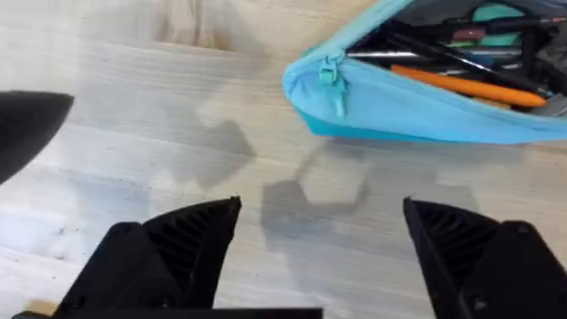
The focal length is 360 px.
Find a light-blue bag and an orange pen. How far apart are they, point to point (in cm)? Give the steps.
Light-blue bag: at (355, 101), depth ≈ 27.0 cm
Orange pen: at (471, 88), depth ≈ 27.0 cm
Gap across the image ≈ 8.7 cm
Depth gap = 27.0 - 27.0 = 0.0 cm
Distance = √(gap across the image² + depth gap²) = √(8.7² + 0.0²) = 8.7 cm
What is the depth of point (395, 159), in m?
0.324
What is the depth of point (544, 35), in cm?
27.5
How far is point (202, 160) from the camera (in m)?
0.347
